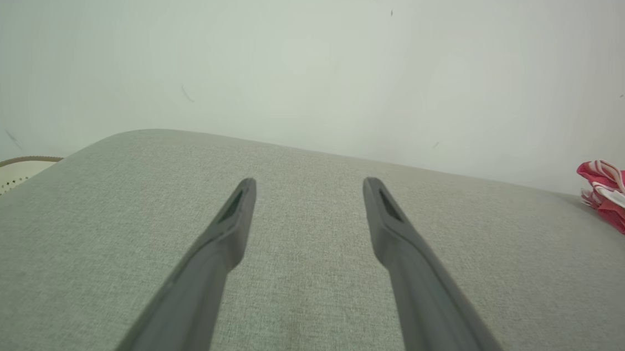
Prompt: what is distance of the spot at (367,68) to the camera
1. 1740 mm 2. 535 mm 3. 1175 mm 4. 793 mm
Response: 2.

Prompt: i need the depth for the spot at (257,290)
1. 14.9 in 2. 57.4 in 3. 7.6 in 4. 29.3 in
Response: 3.

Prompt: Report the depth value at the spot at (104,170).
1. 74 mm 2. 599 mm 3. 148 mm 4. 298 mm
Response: 4.

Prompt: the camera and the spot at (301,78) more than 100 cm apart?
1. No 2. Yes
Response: 1.

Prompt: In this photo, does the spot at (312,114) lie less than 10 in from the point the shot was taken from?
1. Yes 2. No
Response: 2.

